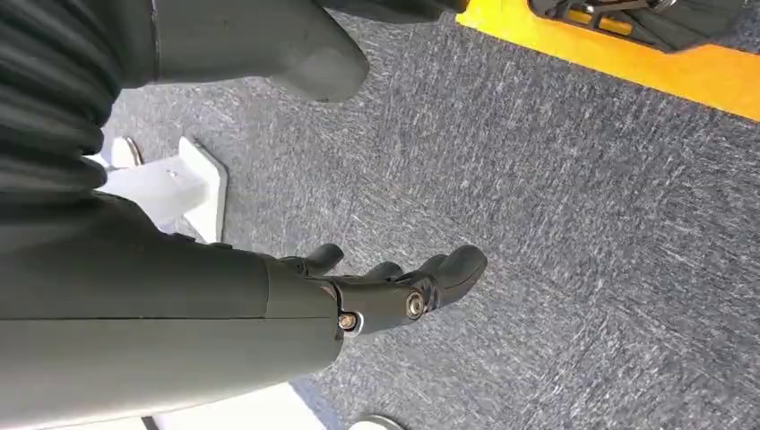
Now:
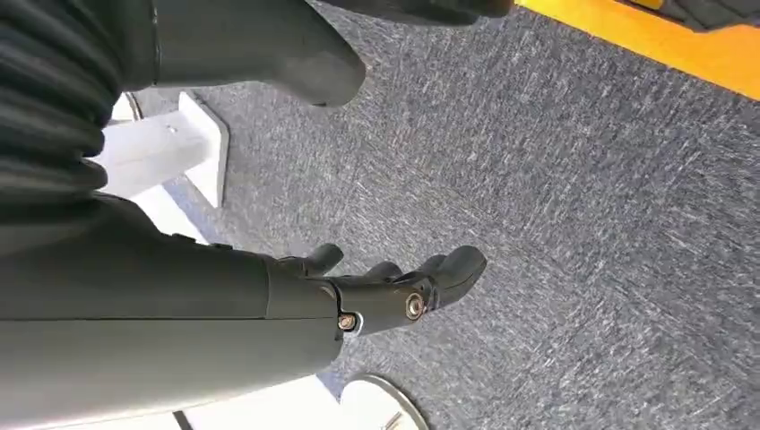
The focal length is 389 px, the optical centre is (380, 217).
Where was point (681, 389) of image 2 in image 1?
[696, 410]
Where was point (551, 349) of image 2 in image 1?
[558, 376]
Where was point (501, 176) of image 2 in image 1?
[494, 201]
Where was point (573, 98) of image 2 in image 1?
[557, 122]
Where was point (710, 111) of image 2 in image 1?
[689, 126]
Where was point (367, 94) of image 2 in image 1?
[361, 129]
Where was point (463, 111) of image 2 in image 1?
[453, 140]
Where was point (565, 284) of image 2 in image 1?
[566, 306]
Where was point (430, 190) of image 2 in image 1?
[426, 219]
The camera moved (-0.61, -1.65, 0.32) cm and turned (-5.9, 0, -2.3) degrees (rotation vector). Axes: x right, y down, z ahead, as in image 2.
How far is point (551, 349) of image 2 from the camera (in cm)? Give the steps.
In image 1: (558, 376)
Lens distortion: small
With the camera's turn undone = (558, 376) rotated by (5.9, 0, 2.3) degrees = (546, 338)
Shift in y = 338 − 349 = -11 px
Pixels from centre = 338 − 217 = 121 px
Depth = (focal length × move down − pixels from centre × move ahead) / shift = (389 × (-1.65) − 121 × 0.32) / (-11) = (-641.85 − 38.72) / (-11) = -680.57 / (-11) = 61.9 cm
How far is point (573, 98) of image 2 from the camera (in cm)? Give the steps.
In image 1: (557, 122)
Lens distortion: small
With the camera's turn undone = (557, 122) rotated by (5.9, 0, 2.3) degrees = (567, 86)
Shift in y = 86 − 98 = -12 px
Pixels from centre = 86 − 217 = -131 px
Depth = (focal length × move down − pixels from centre × move ahead) / shift = (389 × (-1.65) − (-131) × 0.32) / (-12) = (-641.85 − (-41.92)) / (-12) = -599.93 / (-12) = 50.0 cm
